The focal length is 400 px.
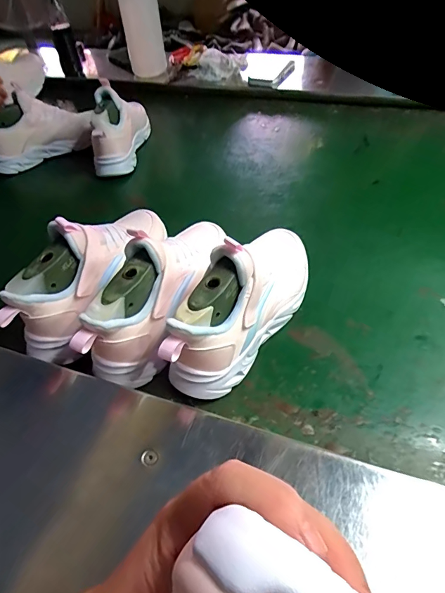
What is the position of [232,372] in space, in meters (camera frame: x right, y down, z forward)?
(0.010, 0.081, 0.424)

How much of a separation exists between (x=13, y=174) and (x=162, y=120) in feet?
1.16

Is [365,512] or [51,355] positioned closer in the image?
[365,512]

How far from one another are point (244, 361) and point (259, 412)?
0.05 meters

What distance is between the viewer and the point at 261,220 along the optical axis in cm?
63.8

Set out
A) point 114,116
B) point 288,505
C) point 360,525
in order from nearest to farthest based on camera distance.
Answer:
point 288,505 < point 360,525 < point 114,116

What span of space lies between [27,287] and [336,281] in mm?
374

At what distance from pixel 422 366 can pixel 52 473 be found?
937mm

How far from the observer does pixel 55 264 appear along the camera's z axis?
428 mm

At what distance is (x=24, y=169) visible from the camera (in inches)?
30.68

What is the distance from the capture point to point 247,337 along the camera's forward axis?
0.43m

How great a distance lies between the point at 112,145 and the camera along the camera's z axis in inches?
27.85

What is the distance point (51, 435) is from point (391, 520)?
0.90 metres

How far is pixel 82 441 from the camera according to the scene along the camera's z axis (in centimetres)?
105.6

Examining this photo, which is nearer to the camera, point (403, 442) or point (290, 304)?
point (403, 442)

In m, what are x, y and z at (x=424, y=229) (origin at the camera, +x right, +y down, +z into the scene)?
(0.295, -0.098, 0.586)

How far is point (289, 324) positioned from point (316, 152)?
40.2cm

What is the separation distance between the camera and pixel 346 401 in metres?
0.42

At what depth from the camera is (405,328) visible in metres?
0.48

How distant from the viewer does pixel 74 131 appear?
817 millimetres

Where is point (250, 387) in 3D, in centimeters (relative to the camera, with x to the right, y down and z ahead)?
(3.1, 10.0, 44.4)

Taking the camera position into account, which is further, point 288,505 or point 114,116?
point 114,116

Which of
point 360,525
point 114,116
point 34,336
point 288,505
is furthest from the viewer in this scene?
point 114,116
